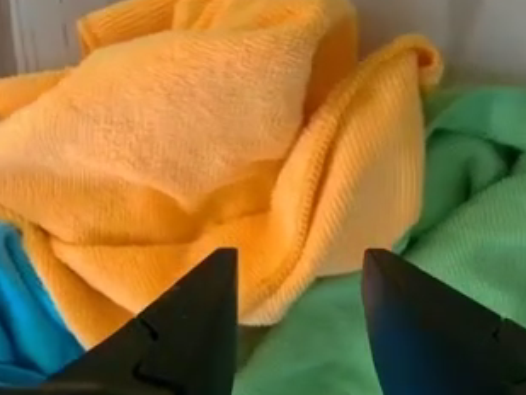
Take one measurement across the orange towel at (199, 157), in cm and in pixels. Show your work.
Physical size ≈ 16.6 cm
Edge pixels: (38, 270), (356, 48)
Size in pixels = √((356 − 38)² + (270 − 48)²) = 388 px
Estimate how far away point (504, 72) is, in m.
0.23
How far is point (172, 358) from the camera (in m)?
0.06
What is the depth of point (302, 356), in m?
0.27
